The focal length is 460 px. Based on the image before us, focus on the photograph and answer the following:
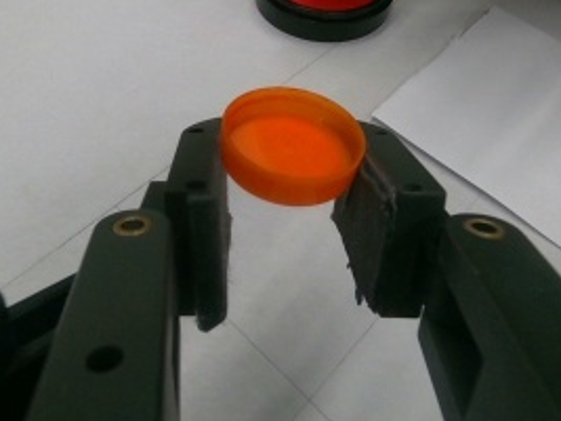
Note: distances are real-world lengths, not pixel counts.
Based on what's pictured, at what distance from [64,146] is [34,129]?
0.016m

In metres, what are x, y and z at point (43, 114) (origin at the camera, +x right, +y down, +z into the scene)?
(-0.097, -0.039, 0.180)

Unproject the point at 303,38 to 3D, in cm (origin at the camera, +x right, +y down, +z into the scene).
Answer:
(1.1, -8.1, 21.6)

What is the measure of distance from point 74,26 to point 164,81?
2.32 inches

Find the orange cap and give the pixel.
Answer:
(293, 146)

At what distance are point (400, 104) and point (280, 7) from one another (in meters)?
0.072

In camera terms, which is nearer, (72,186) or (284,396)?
(284,396)

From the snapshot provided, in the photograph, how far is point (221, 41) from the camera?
0.212 m

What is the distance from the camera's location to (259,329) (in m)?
0.143

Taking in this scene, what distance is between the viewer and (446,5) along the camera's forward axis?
0.240 meters

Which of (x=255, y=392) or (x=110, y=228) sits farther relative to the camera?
(x=255, y=392)

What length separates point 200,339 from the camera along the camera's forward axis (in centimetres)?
13.9

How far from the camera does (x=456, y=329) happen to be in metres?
0.081

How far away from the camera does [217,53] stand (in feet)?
0.681

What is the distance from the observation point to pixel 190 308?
3.38 inches

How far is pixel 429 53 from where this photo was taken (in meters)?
0.219

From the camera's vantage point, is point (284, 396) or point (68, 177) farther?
point (68, 177)
